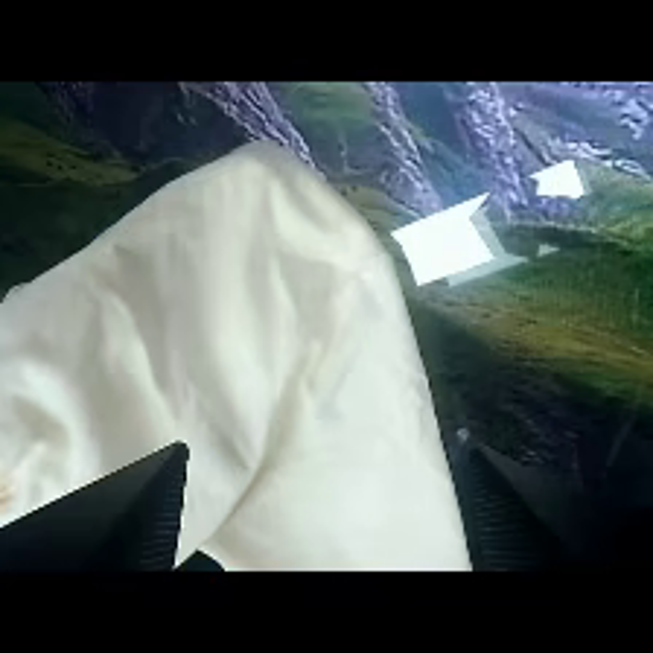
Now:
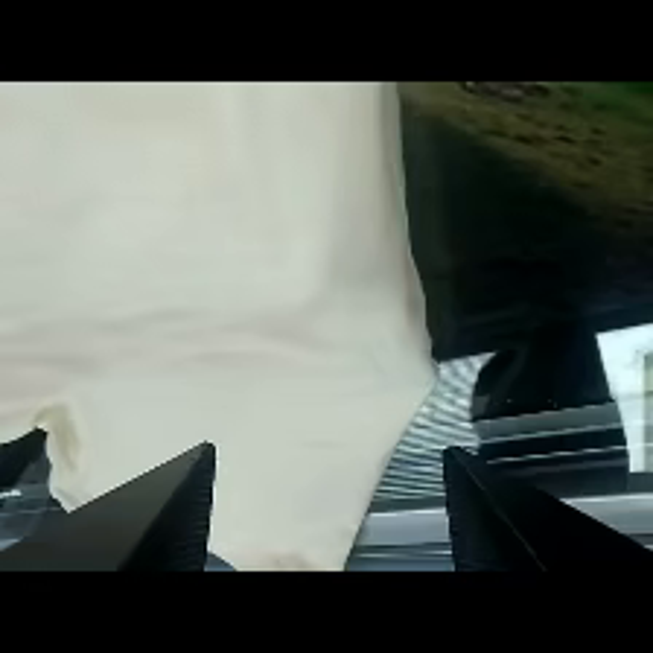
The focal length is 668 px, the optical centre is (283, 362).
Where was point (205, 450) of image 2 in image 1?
on the gripper
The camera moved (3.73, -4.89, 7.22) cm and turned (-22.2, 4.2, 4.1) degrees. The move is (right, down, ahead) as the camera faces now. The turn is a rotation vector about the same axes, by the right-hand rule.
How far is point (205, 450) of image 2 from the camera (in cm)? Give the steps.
Same point in image 1: it moves with the camera, so can't triangulate
Estimated depth ≈ 15.9 cm
